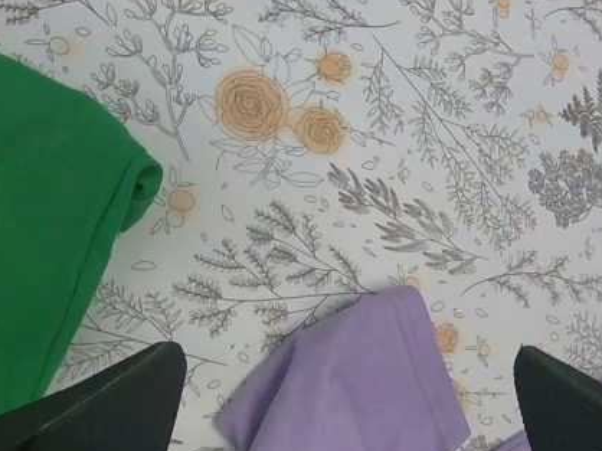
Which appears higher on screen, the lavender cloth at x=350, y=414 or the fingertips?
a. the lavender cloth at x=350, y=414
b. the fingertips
b. the fingertips
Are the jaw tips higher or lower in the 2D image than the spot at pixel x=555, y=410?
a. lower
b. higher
b. higher
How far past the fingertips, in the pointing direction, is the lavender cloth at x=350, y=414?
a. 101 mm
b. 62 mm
b. 62 mm
